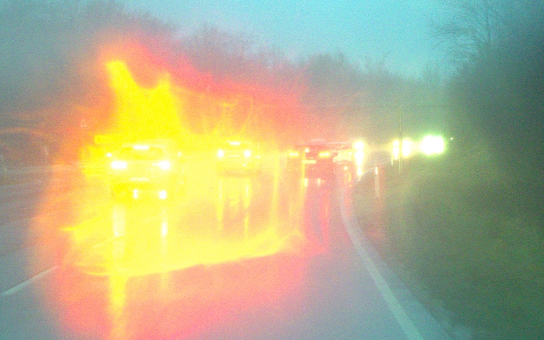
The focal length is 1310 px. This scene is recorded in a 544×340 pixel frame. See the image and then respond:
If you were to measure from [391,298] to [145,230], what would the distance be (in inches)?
860

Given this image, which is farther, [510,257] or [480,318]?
[510,257]

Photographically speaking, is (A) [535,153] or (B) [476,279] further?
(A) [535,153]

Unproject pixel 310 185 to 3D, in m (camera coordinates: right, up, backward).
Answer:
(1.40, -0.56, -47.17)

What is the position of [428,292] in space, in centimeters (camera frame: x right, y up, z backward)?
(181, -141, -1517)

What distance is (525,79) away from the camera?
35.5m

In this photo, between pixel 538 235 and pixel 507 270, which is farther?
pixel 538 235

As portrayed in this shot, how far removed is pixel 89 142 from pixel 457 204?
44.2 m

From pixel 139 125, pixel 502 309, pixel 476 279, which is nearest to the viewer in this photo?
pixel 502 309

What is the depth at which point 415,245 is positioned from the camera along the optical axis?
20885mm

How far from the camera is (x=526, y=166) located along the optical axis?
115 feet

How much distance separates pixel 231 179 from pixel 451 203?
26.4 meters

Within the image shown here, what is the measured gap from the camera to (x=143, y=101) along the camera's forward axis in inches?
2958

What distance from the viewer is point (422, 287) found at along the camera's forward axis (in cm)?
1544

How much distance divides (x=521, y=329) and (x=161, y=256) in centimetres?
2429

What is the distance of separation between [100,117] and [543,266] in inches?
2357

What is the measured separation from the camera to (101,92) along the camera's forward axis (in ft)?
246

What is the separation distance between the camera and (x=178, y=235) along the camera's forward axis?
35266 millimetres

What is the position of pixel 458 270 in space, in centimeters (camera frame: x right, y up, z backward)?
(235, -125, -1648)

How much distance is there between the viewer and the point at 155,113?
246ft

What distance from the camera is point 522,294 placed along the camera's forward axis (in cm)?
1375

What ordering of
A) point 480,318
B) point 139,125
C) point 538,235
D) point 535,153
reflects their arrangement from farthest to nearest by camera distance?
point 139,125 > point 535,153 > point 538,235 > point 480,318

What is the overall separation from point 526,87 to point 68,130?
4366cm
